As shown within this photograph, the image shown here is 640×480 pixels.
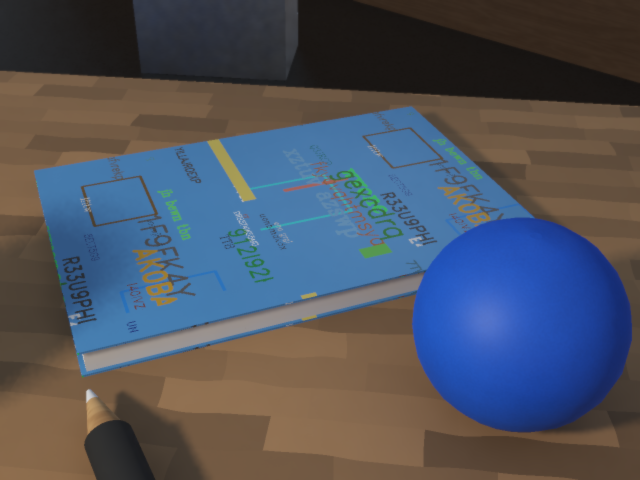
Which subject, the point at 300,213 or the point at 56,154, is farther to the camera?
the point at 56,154

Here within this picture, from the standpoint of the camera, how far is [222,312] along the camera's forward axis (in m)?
0.322

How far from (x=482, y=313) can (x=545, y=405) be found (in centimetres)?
3.4

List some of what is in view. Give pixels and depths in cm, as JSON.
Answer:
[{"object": "ball", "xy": [522, 324], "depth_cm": 24.7}]

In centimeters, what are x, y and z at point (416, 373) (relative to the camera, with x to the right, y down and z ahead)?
(3.6, 5.0, 31.3)

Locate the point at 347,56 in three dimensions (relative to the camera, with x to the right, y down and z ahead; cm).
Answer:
(9.7, -64.5, 294.1)

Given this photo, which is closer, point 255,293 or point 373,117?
point 255,293

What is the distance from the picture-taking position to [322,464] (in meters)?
0.277

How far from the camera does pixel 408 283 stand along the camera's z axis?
349 millimetres

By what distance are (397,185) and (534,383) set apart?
0.169m

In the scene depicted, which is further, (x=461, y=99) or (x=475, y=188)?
(x=461, y=99)

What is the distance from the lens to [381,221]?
375 mm

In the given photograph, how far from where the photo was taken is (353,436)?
0.287m

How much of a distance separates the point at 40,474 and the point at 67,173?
17.6 centimetres

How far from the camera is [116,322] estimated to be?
0.316 m

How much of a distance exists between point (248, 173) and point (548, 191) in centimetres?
15.1

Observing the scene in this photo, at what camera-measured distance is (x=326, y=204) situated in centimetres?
38.6

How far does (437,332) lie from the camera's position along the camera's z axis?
0.263 m
